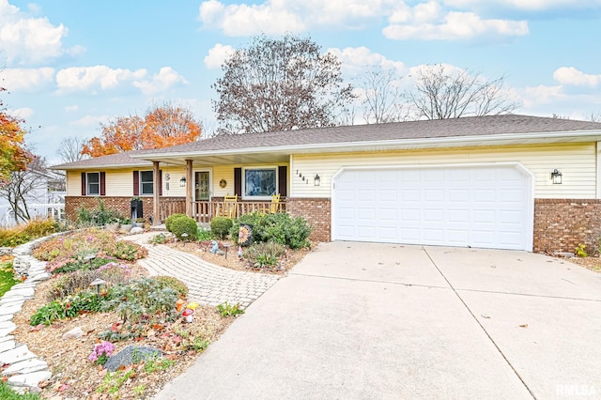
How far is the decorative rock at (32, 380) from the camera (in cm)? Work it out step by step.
Edge pixels: (8, 383), (51, 376)
Physical size ≈ 35.2 cm
Size in the image = √((51 − 8)² + (383 − 376)²) = 44 px
Focal length ≈ 290 px
Distance = focal length × physical size / size in the image = 290 × 35.2 / 44 = 232.0 cm
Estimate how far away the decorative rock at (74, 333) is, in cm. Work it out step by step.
Edge pixels: (63, 339), (82, 329)
Physical size ≈ 21.5 cm
Size in the image = √((82 − 63)² + (339 − 329)²) = 21 px
Distance = focal length × physical size / size in the image = 290 × 21.5 / 21 = 296.9 cm
